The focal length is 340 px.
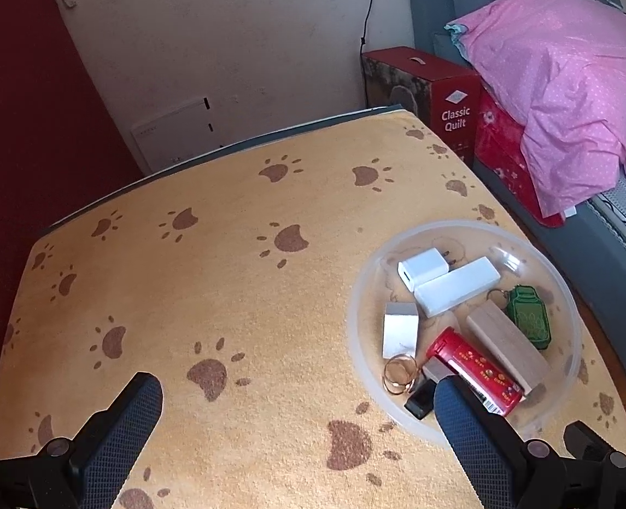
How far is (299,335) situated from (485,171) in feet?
4.558

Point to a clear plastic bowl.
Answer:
[364, 291]

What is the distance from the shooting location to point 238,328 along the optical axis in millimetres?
330

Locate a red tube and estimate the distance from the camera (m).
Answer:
(477, 371), 0.236 m

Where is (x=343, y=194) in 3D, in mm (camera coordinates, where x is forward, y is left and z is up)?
(430, -39, 77)

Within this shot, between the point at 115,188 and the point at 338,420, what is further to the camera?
the point at 115,188

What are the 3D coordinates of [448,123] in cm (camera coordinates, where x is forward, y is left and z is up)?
(122.6, -55.1, 53.6)

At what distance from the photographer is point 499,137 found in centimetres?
119.1

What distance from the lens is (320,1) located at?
4.031 ft

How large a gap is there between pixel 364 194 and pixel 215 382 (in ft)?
0.939

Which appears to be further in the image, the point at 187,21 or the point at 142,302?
the point at 187,21

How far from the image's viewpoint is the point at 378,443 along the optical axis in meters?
0.242

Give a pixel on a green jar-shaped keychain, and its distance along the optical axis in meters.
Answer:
(528,316), 0.268 meters

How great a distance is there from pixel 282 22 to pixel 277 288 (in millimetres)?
1428

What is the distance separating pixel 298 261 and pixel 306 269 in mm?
14

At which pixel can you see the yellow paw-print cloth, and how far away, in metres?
[241,291], 0.358 metres

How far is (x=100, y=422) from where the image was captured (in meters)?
0.070

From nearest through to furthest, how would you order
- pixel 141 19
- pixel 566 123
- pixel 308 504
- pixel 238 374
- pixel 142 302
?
pixel 308 504 < pixel 238 374 < pixel 142 302 < pixel 566 123 < pixel 141 19

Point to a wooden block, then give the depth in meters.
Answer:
[507, 343], 0.245 meters

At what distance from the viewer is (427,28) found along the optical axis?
1.312m

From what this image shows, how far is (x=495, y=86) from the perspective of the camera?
1.098 m

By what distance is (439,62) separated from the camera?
1.227 m
